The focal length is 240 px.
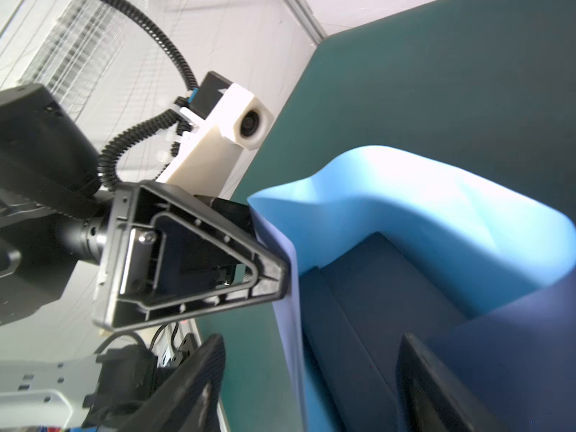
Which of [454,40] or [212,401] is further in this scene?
[454,40]

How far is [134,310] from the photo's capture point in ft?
0.413

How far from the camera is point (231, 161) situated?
0.630ft

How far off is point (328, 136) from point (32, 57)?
1.668ft

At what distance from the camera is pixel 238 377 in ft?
1.251

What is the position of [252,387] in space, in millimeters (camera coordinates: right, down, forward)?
(-48, 225, 354)

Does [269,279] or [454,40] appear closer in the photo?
[269,279]

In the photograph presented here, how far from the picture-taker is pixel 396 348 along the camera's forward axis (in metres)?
0.162

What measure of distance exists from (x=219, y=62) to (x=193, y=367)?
0.651 m

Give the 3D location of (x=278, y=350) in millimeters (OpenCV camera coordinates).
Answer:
(-12, 175, 345)

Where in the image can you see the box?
[358, 299]

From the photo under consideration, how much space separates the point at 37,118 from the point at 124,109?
450mm

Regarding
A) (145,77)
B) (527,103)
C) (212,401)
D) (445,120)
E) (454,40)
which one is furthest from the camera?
(145,77)

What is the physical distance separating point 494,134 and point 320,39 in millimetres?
580

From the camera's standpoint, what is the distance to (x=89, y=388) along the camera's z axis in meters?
0.327

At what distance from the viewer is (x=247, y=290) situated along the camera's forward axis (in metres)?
0.116

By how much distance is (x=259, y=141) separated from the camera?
0.192 metres

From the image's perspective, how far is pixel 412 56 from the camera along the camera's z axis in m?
0.380
